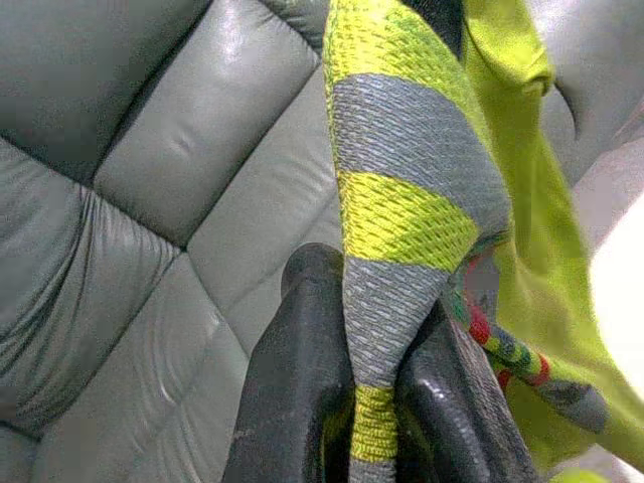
- Please report how much more distance separates the camera from pixel (129, 294) than from pixel (341, 48). I need it in centimeters.
- roughly 77.0 cm
- Depth to pixel (4, 394), please. I need it in centimeters.
- roughly 78.5 cm
- So how far away from us is pixel (270, 18) in this picture? I need it in centimeters.
- roughly 85.3 cm
